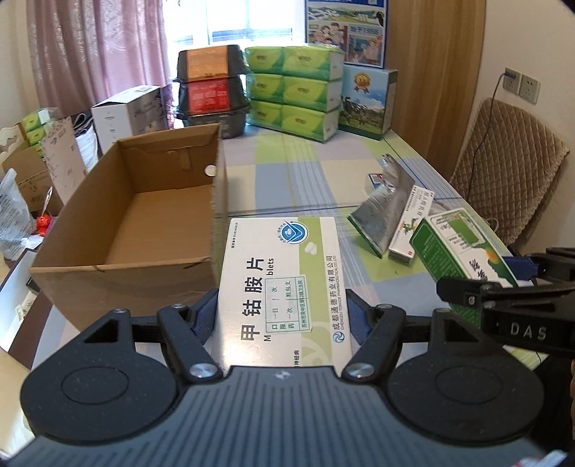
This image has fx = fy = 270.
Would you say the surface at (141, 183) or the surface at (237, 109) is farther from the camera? surface at (237, 109)
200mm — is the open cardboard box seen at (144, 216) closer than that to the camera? No
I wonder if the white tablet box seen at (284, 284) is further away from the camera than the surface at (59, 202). No
